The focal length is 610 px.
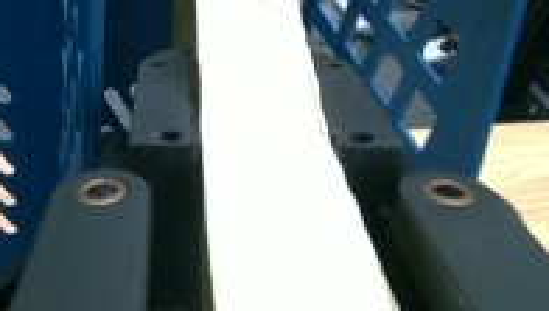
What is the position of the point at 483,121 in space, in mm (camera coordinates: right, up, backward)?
(43, 7, -133)

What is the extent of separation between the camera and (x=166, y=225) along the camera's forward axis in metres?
0.087

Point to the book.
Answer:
(267,166)

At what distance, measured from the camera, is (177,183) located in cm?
8.5

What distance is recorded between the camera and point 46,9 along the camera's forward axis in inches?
7.45

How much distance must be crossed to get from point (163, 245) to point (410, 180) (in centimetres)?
3.5

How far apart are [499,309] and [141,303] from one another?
0.112 feet

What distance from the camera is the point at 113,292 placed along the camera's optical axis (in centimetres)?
5.9

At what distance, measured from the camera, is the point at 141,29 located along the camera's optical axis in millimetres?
208

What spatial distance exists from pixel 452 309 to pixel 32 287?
42mm

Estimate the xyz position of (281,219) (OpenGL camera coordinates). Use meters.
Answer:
(0.001, -0.008, -0.078)

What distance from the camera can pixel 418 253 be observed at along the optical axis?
0.073 meters

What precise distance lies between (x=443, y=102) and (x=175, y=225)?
3.19 inches

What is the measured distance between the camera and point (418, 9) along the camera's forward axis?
0.152 metres

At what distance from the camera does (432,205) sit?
0.254 feet
